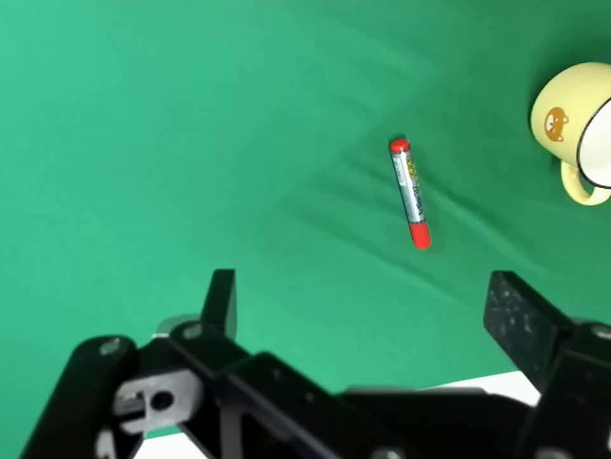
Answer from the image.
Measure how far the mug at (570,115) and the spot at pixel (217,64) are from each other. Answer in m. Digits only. 0.309
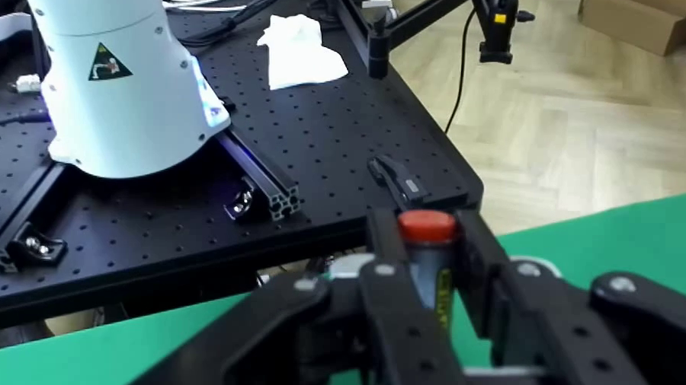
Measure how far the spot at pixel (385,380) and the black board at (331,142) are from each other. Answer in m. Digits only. 0.535
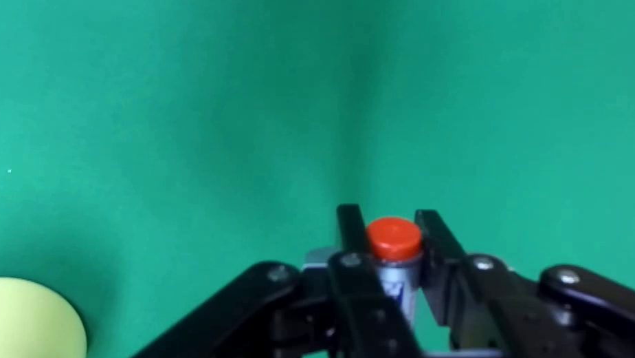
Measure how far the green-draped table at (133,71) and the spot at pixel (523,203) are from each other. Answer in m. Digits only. 0.268
